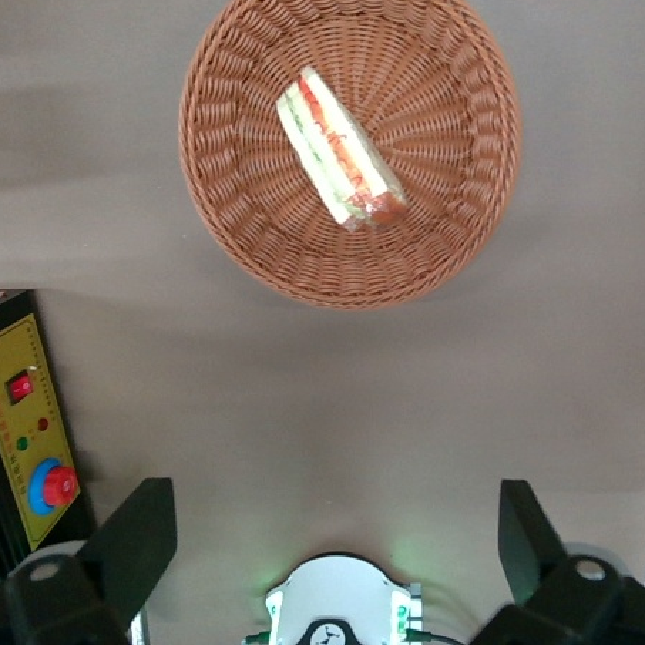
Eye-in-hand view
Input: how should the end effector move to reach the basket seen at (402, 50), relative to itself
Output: Right: 3.1 cm; up: 22.3 cm; forward: 35.9 cm.
